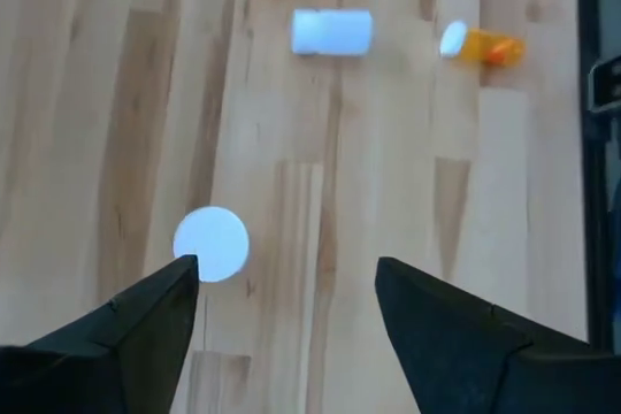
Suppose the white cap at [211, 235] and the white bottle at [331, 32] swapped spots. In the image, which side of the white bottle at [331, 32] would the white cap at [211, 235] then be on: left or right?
right
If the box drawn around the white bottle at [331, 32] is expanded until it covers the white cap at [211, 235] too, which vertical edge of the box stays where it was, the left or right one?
right
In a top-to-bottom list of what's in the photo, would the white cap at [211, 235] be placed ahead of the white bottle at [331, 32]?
no
